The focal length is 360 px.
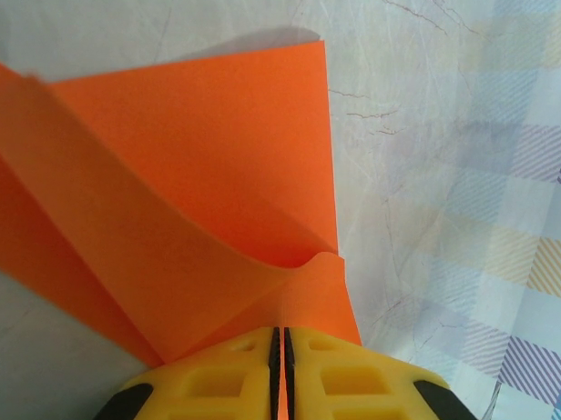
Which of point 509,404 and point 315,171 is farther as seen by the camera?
point 509,404

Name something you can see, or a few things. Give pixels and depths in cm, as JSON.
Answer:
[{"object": "paper", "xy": [211, 164], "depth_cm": 6.7}]

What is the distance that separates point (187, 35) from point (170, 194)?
2.7 cm

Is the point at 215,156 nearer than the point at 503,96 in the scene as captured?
Yes

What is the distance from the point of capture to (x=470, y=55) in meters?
0.152

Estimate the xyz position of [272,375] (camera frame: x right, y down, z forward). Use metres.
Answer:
(-0.002, 0.033, 0.072)

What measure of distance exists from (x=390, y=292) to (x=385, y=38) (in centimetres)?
9.8

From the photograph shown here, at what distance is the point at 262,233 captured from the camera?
0.081 m

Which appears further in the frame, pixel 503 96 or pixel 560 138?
pixel 560 138

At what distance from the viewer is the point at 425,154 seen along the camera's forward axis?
14.2 centimetres

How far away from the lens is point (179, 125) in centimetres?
6.0

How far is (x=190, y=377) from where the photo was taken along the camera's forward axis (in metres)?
0.067

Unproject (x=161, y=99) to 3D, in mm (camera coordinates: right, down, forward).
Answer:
(-19, -18, 57)

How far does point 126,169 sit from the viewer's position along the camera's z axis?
2.19 inches

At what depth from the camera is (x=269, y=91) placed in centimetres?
7.3

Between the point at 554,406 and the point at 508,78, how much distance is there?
60.5cm

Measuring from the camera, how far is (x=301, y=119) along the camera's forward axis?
8.2cm

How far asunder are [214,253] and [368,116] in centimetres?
6.2
